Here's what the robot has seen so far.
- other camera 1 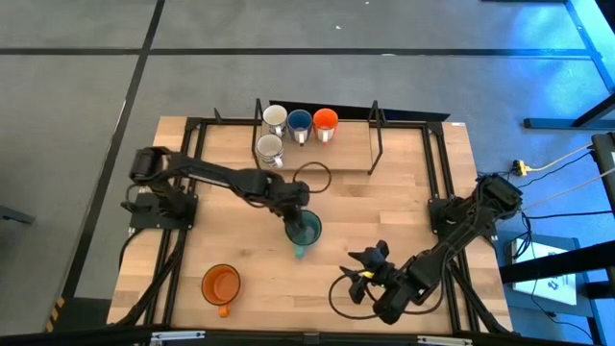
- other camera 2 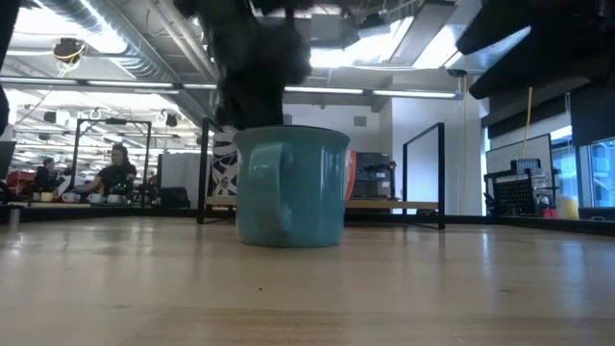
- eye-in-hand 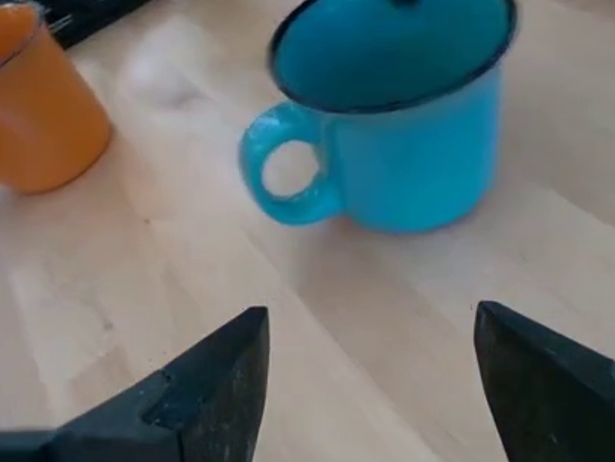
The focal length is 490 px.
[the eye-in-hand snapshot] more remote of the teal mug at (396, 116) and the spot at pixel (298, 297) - The spot at pixel (298, 297).
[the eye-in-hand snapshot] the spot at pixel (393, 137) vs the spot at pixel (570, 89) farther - The spot at pixel (570, 89).
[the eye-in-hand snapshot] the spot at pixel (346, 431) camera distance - 8.4 inches.
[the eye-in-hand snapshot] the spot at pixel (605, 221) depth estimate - 9.4 inches.
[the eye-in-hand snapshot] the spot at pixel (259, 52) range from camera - 16.3 inches.
